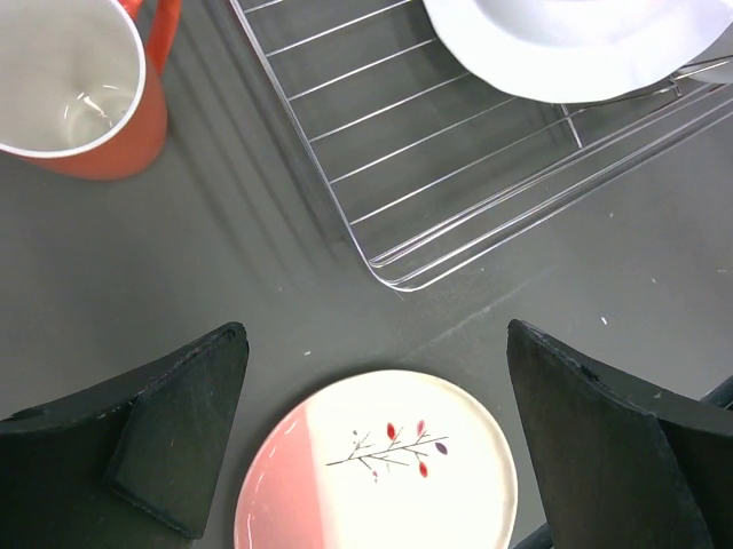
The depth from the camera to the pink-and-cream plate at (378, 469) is 32.2 centimetres.
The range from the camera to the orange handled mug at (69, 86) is 26.1 centimetres.
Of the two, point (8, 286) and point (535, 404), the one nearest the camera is point (535, 404).
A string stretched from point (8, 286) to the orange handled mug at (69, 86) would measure 12.6 centimetres.
